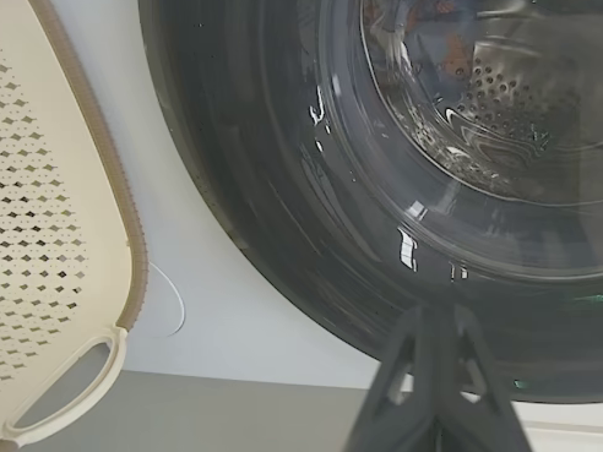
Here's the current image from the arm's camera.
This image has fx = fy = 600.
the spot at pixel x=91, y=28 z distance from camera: 433 millimetres.
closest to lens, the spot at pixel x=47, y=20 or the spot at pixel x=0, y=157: The spot at pixel x=47, y=20.
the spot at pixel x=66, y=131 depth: 471 millimetres.
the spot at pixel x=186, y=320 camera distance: 568 millimetres.
